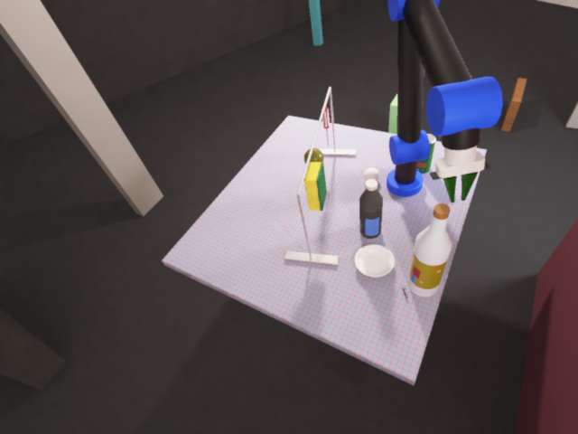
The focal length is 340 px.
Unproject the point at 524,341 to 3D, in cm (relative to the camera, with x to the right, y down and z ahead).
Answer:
(92.8, 49.0, 133.6)

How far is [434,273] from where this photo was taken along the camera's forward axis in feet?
2.611

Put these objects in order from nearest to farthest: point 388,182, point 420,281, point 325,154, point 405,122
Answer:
point 420,281
point 405,122
point 388,182
point 325,154

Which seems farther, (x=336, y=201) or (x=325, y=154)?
(x=325, y=154)

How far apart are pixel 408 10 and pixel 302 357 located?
127.3 cm

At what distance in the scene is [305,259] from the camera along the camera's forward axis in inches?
39.62

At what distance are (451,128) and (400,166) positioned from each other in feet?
1.519

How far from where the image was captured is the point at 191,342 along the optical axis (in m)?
1.565

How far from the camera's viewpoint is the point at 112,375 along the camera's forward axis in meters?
1.523

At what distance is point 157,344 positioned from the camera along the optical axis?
1.584m

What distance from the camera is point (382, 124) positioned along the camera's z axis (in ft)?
7.863

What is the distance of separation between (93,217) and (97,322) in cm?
82.4

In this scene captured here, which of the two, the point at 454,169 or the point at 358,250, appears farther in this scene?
the point at 358,250

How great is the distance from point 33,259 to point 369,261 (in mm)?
2131

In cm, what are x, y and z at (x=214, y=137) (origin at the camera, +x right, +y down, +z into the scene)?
(-58.0, -61.5, 263.7)

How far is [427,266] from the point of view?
77.9 cm

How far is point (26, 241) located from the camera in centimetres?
220.8
